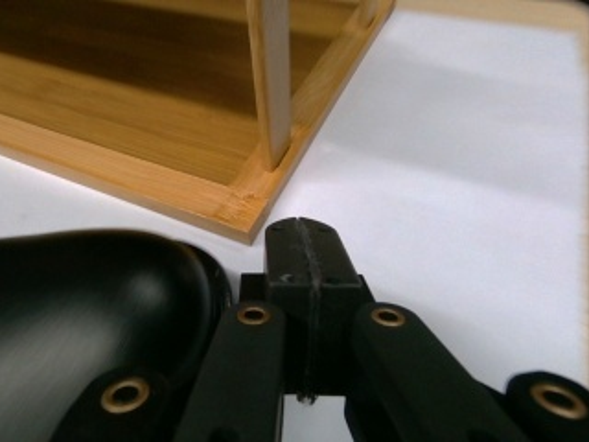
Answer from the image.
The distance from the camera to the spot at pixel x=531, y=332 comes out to 14.6 cm.
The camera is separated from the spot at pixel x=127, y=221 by 17.6 cm.
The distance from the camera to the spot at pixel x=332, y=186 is 18.8 cm.
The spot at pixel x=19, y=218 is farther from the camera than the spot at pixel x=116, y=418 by 12.8 cm.
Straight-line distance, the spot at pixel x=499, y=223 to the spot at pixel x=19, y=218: 21.5 cm.
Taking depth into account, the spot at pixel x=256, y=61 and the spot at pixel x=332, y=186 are 7.0 cm apart.
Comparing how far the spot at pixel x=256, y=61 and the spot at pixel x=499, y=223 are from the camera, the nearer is the spot at pixel x=256, y=61.
